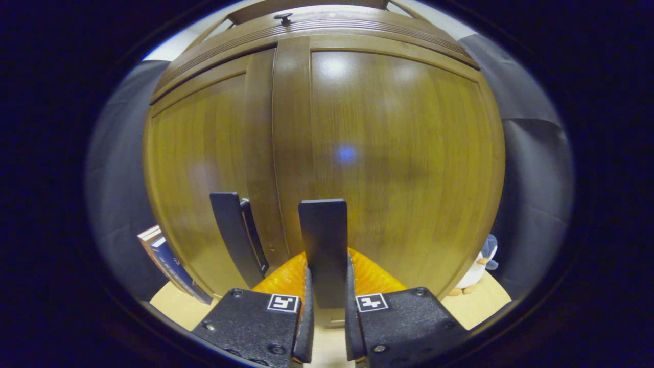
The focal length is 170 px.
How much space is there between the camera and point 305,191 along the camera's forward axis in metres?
0.14

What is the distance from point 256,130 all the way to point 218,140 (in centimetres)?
4.6

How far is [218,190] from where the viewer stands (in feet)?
0.49

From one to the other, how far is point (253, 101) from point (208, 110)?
59 millimetres

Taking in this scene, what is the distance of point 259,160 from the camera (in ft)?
0.44

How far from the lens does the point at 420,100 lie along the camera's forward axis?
115 millimetres

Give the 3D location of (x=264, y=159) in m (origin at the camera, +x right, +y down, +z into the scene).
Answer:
(-0.055, -0.028, 0.135)

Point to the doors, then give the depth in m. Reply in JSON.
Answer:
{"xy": [328, 153], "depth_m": 0.134}

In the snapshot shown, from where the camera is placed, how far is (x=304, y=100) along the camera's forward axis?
0.396ft

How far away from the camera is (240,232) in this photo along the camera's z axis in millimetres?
125

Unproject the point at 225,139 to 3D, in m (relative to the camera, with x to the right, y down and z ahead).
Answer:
(-0.100, -0.053, 0.130)

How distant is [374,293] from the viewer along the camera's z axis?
0.07 m

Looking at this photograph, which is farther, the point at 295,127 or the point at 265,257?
the point at 265,257

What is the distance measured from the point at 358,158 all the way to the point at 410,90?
0.09 metres

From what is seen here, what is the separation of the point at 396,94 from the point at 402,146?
0.06m

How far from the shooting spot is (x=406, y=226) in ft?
0.50
